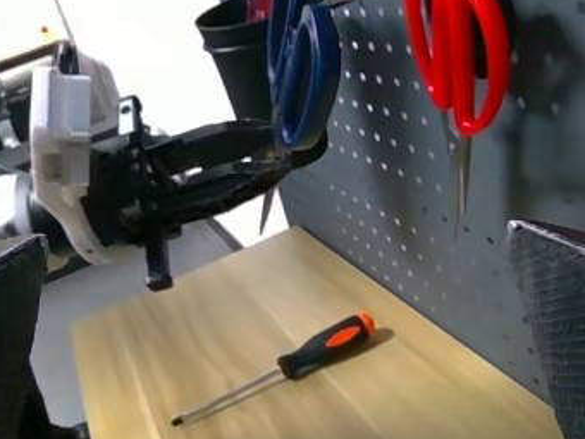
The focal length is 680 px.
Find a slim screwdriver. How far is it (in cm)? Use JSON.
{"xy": [332, 343], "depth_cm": 54.2}
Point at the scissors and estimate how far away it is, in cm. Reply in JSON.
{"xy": [458, 7], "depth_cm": 30.4}
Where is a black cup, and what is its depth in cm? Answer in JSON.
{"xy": [233, 42], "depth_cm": 43.5}
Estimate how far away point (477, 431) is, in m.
0.420
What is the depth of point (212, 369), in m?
0.584
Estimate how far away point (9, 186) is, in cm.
36.2
